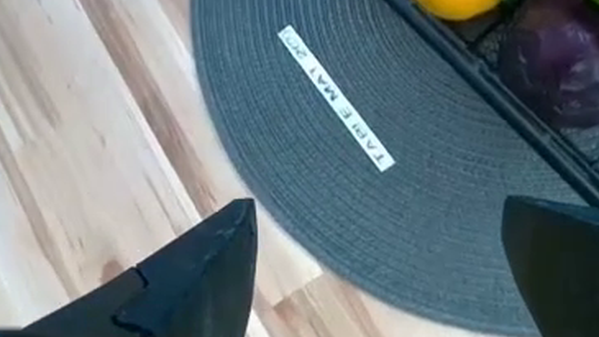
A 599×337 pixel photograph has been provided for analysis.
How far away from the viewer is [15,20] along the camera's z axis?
35.0cm

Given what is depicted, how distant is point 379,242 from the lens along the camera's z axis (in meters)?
0.281

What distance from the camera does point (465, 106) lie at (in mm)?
272

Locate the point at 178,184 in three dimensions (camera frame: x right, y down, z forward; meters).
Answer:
(-0.069, 0.009, 0.313)

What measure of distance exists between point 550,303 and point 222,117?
0.243 metres

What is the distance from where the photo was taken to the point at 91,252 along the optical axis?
1.068 feet

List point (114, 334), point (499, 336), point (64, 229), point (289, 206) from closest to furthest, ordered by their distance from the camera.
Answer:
point (114, 334) → point (499, 336) → point (289, 206) → point (64, 229)

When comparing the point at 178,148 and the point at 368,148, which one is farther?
the point at 178,148

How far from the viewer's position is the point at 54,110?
0.338 metres

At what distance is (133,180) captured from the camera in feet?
1.053

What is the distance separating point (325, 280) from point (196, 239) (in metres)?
0.209

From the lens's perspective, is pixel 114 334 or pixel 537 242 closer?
pixel 114 334

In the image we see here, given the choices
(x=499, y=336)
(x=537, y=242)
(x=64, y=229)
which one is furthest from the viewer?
(x=64, y=229)

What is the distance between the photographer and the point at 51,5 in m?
0.344

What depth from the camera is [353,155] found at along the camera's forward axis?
28.7 centimetres

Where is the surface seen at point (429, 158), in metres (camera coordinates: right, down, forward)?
(0.068, -0.005, 0.276)

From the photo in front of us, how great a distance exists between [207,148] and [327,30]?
0.314 ft

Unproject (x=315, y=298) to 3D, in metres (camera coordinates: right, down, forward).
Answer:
(0.009, 0.068, 0.289)

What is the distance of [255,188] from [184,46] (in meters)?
0.095

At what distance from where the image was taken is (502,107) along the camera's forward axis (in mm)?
148

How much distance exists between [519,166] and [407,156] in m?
0.057

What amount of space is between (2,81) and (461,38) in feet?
0.943
